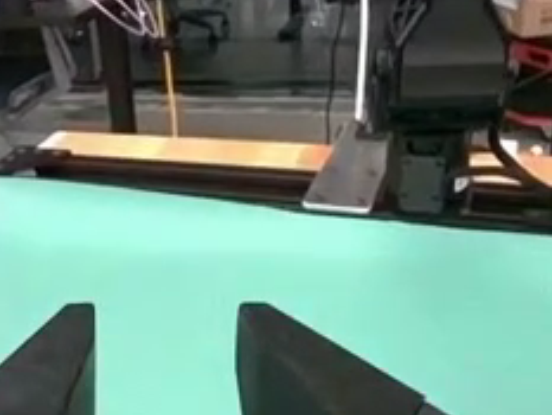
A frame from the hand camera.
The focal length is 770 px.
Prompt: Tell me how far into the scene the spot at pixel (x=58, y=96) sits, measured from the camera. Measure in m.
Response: 2.92 m

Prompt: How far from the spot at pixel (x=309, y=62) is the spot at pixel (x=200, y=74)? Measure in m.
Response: 0.56 m

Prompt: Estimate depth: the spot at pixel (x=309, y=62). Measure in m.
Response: 4.10 m

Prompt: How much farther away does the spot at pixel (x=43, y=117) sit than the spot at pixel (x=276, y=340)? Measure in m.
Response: 2.96 m

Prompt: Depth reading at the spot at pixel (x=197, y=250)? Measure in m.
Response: 0.59 m

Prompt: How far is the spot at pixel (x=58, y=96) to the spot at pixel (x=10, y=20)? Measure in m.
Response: 0.81 m

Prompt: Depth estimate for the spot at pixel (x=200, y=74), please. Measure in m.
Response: 4.01 m

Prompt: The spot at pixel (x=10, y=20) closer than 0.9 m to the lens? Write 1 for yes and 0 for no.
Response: 0

